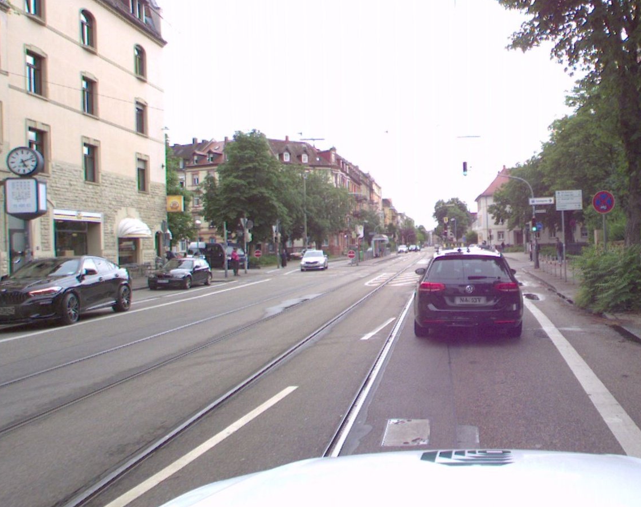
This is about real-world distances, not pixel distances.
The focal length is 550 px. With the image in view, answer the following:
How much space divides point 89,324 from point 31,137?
17.4m

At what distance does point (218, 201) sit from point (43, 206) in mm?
39493

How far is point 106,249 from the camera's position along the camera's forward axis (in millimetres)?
33609

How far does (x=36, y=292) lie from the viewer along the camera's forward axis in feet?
47.8

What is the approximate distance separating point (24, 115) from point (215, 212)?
31.0 meters

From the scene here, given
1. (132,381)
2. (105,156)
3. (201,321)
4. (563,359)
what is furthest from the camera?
(105,156)

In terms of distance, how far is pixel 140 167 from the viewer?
37.7m

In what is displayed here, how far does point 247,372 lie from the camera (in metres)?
7.32

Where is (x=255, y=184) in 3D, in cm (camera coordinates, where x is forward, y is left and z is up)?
(5628, 549, 652)

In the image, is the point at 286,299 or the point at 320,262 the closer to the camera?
the point at 286,299

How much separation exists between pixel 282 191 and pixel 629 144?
47.4 m

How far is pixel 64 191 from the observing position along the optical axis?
3045 centimetres

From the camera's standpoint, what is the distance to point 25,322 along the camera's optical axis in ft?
47.6

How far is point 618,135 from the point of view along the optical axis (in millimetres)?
11320

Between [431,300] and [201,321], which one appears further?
[201,321]

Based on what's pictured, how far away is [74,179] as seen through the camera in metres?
31.3

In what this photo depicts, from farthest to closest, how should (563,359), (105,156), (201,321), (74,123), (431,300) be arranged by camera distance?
(105,156) > (74,123) > (201,321) > (431,300) > (563,359)

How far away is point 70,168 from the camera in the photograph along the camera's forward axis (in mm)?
30911

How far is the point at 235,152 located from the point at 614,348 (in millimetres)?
51064

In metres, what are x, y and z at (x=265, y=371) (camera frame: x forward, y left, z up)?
(7.33, 0.58, -1.45)

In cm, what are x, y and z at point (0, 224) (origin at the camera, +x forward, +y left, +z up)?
(2644, 1236, 120)

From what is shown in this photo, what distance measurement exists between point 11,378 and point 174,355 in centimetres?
188

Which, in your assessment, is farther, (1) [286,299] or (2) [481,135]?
(2) [481,135]
